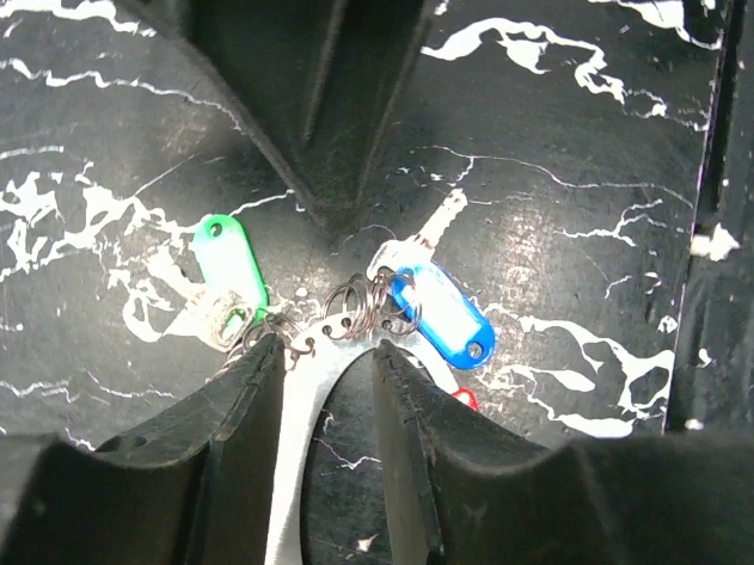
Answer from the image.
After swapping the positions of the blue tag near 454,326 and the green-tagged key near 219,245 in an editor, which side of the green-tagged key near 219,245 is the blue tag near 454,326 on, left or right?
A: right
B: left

B

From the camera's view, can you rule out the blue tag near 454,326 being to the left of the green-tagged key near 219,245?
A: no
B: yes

B

